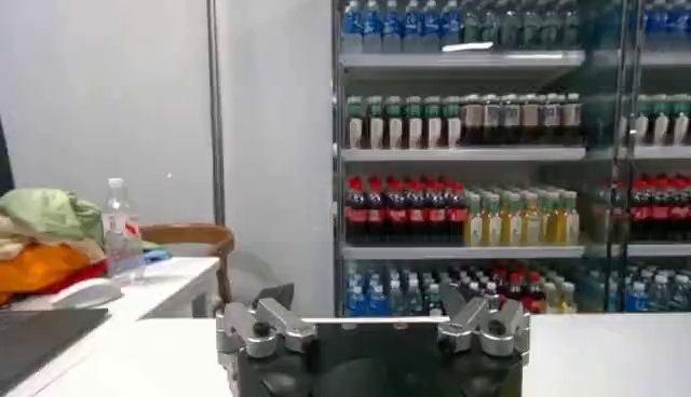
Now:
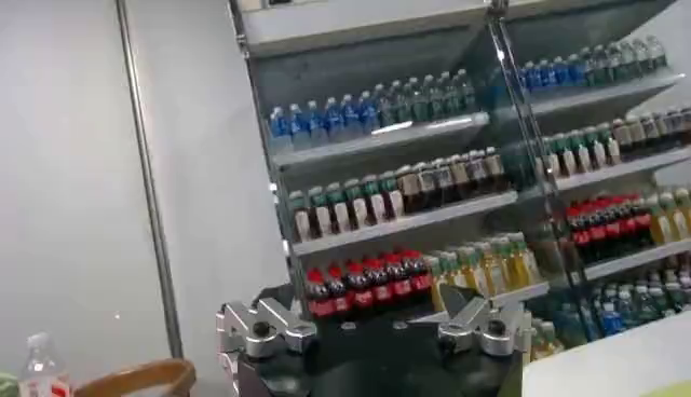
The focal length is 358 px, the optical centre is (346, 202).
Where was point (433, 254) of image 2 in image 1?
[475, 190]
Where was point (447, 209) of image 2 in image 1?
[504, 150]
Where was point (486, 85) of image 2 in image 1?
[596, 17]
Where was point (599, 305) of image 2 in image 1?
[629, 282]
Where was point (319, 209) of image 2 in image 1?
[374, 120]
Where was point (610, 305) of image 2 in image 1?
[641, 285]
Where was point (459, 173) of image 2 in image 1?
[529, 115]
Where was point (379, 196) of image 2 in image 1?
[438, 120]
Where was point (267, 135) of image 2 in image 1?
[337, 30]
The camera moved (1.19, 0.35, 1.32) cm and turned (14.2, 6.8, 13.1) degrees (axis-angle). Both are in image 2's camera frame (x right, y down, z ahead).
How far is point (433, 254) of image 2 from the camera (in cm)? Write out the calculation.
Same point in image 1: (475, 190)
Lens distortion: small
With the camera's turn undone = (475, 190) rotated by (-14.2, -6.8, -13.1) degrees = (434, 254)
Disparity in x = 434 − 433 = 1 px, too small to triangulate
Depth by eye ≈ 142.0 cm
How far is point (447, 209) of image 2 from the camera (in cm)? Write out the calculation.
Same point in image 1: (504, 150)
Lens distortion: small
With the camera's turn undone = (504, 150) rotated by (-14.2, -6.8, -13.1) degrees = (449, 211)
Disparity in x = 449 − 447 = 2 px, too small to triangulate
Depth by eye ≈ 133.6 cm
